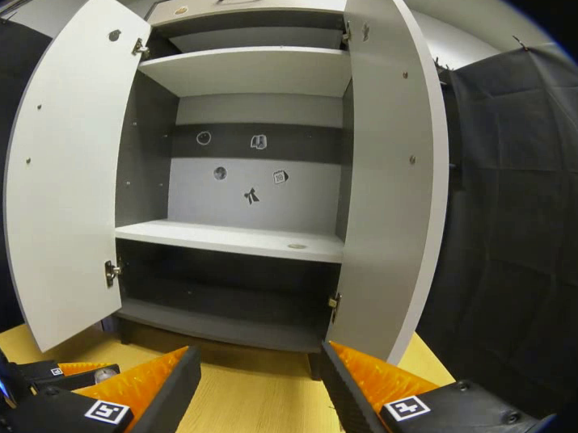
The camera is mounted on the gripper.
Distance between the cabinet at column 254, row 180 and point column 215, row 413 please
65.4 cm.

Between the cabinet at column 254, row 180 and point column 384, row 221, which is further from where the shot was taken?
The cabinet at column 254, row 180.

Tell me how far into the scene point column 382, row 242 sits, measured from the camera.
28.6 cm.

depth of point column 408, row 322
19.7 cm.

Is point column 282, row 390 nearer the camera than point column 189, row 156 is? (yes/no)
Yes.

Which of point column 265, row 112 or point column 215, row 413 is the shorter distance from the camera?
Point column 215, row 413.

